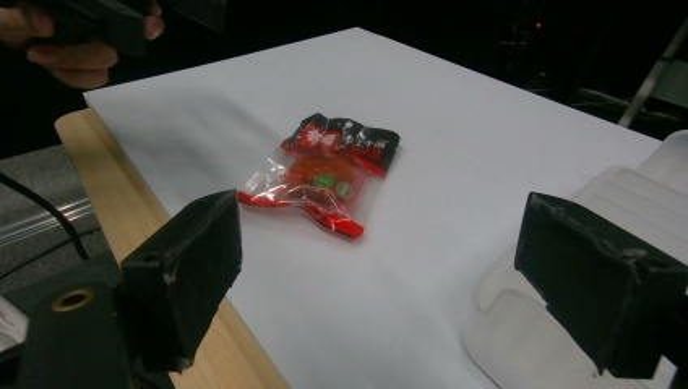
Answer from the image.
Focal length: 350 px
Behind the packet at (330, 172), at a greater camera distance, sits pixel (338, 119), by 8 cm.
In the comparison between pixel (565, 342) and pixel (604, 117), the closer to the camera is pixel (565, 342).
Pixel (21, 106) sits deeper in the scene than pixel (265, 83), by 62 cm.
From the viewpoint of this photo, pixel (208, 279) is 8 cm away.
